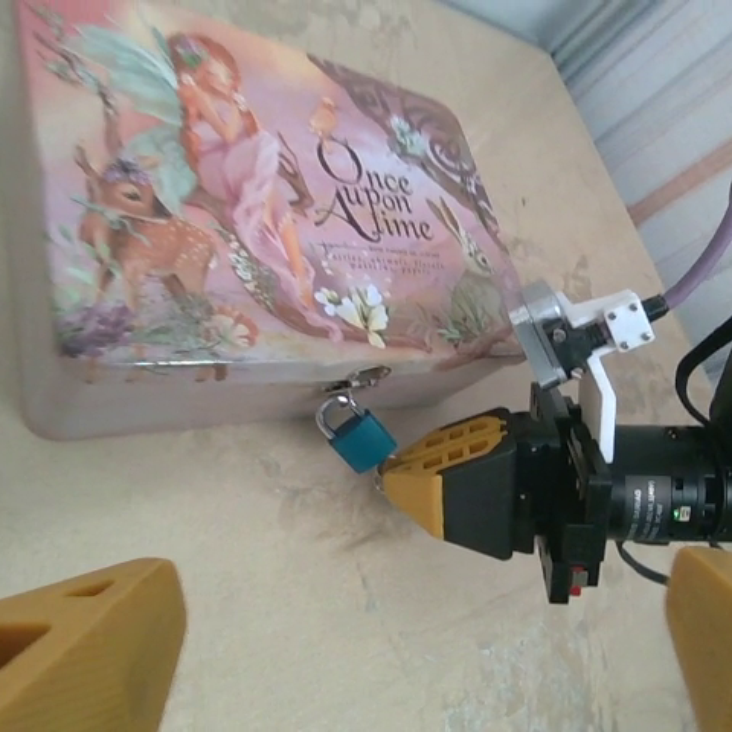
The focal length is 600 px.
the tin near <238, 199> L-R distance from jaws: left by 75 mm
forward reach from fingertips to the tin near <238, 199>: 182 mm
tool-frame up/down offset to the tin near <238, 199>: up by 25 mm
